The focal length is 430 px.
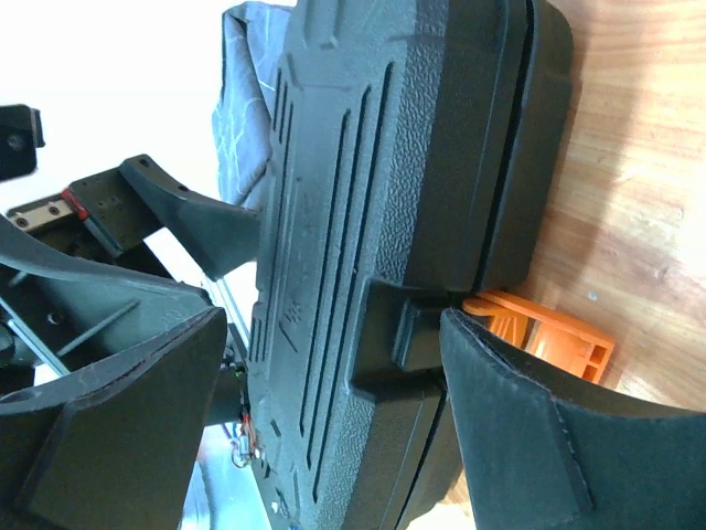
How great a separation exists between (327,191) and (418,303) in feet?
0.186

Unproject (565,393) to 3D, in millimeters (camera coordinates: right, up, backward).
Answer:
(39, -24, -77)

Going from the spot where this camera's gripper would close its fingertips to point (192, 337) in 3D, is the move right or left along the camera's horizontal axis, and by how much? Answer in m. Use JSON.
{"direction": "left", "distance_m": 0.037}

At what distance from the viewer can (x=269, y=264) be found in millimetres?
232

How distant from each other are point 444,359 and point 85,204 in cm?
21.8

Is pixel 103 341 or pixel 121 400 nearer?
pixel 121 400

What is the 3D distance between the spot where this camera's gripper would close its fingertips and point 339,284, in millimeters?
17

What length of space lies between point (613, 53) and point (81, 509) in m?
0.184

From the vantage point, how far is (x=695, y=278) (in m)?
0.119

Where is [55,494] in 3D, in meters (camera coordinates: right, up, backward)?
(-0.045, -0.036, -0.065)

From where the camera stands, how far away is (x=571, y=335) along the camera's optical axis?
5.55 inches

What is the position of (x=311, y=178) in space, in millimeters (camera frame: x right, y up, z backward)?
(-16, 35, -181)

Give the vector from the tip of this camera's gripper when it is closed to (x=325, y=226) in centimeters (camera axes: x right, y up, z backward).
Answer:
(-0.3, 3.3, -1.9)

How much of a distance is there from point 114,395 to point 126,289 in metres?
0.128

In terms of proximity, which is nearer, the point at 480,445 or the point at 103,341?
the point at 480,445

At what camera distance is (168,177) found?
27.5 cm

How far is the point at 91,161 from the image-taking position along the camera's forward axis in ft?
1.945

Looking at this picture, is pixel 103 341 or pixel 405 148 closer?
pixel 405 148

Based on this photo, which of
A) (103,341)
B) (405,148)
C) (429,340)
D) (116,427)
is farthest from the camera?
(103,341)

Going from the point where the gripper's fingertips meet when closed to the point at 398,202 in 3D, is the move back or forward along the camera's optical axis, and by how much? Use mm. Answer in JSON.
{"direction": "back", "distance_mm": 20}

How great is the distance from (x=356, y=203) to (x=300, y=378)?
0.091 metres

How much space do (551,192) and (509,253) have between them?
0.032 meters

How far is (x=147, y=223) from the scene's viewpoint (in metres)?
0.267

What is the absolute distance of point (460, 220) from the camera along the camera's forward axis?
133 millimetres

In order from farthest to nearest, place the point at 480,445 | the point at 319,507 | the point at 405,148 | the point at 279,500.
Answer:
the point at 279,500
the point at 319,507
the point at 405,148
the point at 480,445

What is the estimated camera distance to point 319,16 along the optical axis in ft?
0.576

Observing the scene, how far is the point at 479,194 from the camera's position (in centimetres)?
13.2
